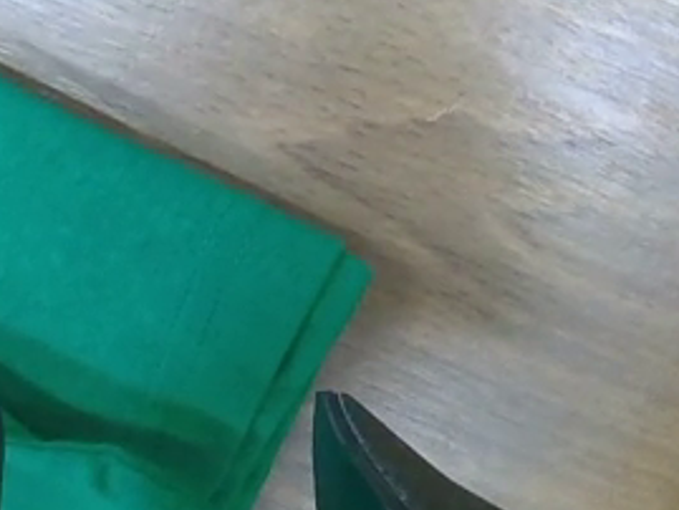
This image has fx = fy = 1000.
The camera sees the surface at (x=289, y=405) at a depth of 19.4 cm.
The camera sees the surface at (x=301, y=253) at a depth of 18.7 cm.
The camera sees the surface at (x=261, y=480) at a depth of 19.9 cm.
The camera sees the surface at (x=652, y=157) at a depth of 18.2 cm.
